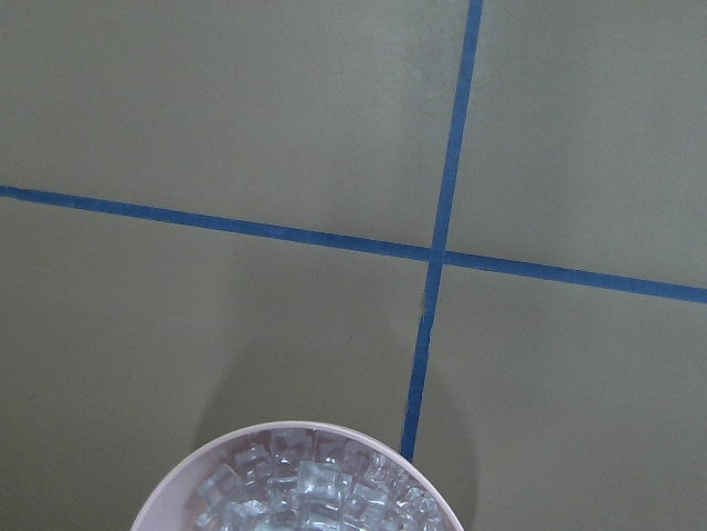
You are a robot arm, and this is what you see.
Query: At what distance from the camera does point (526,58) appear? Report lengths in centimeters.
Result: 38.2 centimeters
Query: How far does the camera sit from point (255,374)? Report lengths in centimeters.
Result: 38.0 centimeters
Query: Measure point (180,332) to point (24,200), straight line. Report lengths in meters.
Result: 0.171 meters
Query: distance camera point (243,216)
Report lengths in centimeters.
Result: 39.2 centimeters
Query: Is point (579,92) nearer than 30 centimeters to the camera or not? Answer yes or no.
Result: No
